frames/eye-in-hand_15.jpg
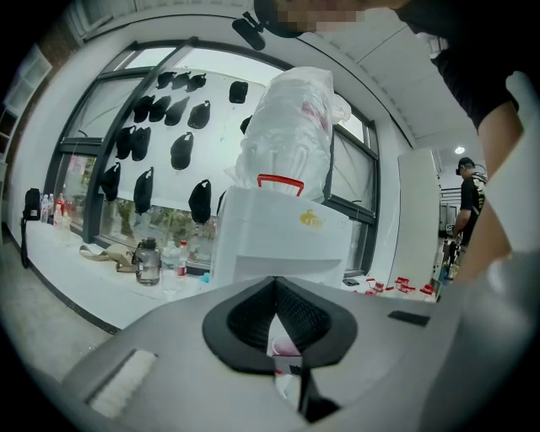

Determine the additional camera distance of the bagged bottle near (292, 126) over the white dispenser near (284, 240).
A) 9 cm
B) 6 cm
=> B) 6 cm
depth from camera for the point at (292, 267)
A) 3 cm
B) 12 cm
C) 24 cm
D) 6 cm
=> C) 24 cm
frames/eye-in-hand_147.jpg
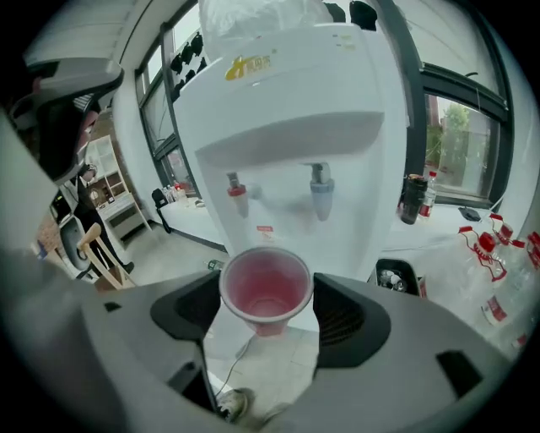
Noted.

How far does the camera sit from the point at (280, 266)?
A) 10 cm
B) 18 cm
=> A) 10 cm
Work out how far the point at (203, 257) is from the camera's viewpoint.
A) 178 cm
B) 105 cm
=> B) 105 cm
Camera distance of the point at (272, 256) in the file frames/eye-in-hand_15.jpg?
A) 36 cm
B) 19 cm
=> B) 19 cm
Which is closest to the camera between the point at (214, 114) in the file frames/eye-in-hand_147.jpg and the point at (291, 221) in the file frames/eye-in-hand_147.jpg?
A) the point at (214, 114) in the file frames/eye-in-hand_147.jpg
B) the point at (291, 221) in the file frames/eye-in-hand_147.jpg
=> A) the point at (214, 114) in the file frames/eye-in-hand_147.jpg
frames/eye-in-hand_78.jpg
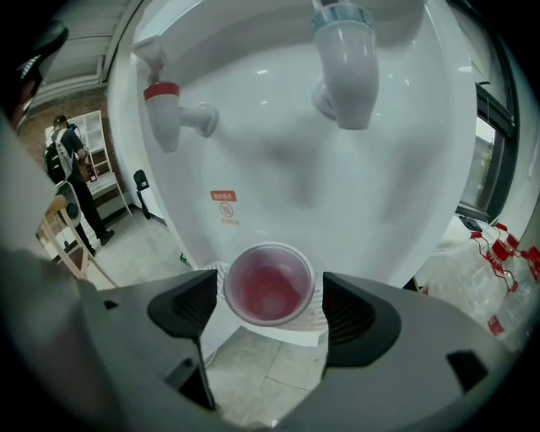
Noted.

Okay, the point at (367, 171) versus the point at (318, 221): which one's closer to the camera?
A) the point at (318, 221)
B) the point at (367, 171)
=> B) the point at (367, 171)
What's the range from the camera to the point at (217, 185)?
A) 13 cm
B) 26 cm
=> A) 13 cm
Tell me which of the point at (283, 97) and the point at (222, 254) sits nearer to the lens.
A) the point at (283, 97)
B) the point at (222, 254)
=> A) the point at (283, 97)
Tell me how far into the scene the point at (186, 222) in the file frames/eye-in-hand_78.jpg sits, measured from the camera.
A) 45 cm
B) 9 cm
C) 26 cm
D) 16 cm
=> D) 16 cm
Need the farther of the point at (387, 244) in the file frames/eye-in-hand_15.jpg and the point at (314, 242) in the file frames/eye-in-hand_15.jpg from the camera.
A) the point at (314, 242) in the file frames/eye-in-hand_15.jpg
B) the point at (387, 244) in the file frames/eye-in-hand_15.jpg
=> B) the point at (387, 244) in the file frames/eye-in-hand_15.jpg
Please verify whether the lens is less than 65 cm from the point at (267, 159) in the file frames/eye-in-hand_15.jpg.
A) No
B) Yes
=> B) Yes
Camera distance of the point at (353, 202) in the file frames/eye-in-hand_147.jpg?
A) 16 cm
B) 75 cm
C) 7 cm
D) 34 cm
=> A) 16 cm
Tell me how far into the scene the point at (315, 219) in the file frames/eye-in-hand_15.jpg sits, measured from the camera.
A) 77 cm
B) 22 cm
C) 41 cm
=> B) 22 cm
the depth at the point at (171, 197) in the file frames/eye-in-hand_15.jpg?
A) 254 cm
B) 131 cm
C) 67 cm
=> C) 67 cm
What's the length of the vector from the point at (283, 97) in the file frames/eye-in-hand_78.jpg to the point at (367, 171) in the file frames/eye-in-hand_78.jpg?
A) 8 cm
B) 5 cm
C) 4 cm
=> A) 8 cm
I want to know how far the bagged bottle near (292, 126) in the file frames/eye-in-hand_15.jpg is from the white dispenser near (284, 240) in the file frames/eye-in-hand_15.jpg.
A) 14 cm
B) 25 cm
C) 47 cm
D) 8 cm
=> B) 25 cm
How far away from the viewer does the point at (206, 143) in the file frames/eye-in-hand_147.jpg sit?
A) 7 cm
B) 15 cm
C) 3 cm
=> B) 15 cm
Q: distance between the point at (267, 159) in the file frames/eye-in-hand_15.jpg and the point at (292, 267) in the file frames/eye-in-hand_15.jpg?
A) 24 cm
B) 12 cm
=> A) 24 cm
